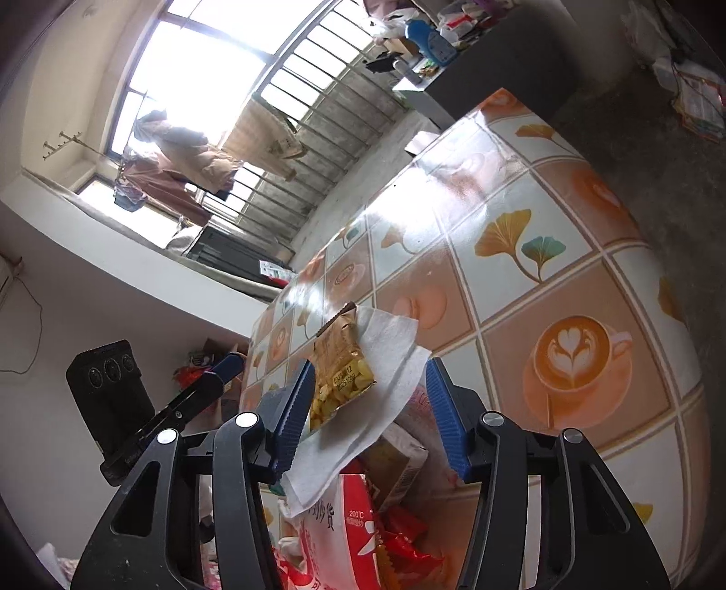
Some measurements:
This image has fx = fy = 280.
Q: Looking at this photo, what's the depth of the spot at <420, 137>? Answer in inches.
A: Its depth is about 40.3 inches.
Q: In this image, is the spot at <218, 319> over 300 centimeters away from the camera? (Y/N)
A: N.
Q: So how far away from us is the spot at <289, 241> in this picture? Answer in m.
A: Approximately 2.720 meters.
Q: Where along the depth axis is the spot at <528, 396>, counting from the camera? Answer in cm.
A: Close to 13.2 centimeters.
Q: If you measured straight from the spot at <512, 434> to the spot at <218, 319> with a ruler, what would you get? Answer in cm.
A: ~156.4 centimeters
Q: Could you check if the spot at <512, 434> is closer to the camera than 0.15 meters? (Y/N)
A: Y.
